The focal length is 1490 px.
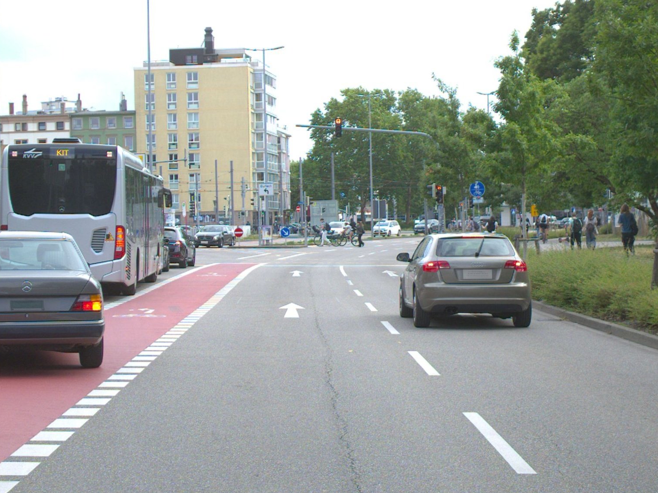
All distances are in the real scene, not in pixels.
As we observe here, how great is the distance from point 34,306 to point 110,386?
1173 mm

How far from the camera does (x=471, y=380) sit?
14.7 metres

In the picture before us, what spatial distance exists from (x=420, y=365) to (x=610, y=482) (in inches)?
289

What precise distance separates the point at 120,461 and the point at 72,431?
1.44 meters

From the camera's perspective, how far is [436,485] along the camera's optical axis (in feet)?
28.5

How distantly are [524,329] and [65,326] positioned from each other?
951cm

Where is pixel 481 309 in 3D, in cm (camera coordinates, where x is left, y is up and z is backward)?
(-220, -89, -2144)

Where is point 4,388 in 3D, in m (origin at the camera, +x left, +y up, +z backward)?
(3.00, -1.30, -13.67)

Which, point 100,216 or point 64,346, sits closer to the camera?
point 64,346

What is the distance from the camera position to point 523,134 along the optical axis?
3385 cm

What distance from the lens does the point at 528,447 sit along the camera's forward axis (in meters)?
10.2

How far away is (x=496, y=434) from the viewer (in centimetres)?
1080

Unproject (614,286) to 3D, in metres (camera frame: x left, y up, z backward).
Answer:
(-4.45, -0.62, -23.23)

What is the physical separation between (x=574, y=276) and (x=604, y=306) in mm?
1770

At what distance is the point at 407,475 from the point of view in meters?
9.00

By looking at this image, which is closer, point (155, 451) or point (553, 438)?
point (155, 451)

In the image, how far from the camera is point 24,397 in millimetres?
12941

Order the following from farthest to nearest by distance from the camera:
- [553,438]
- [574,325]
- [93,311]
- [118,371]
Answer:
1. [574,325]
2. [118,371]
3. [93,311]
4. [553,438]

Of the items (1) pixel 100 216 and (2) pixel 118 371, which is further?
(1) pixel 100 216

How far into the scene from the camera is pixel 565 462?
960cm

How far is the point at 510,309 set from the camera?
2146 cm

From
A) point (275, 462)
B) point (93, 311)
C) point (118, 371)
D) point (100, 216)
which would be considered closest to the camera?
point (275, 462)

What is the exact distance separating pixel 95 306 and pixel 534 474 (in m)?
6.13
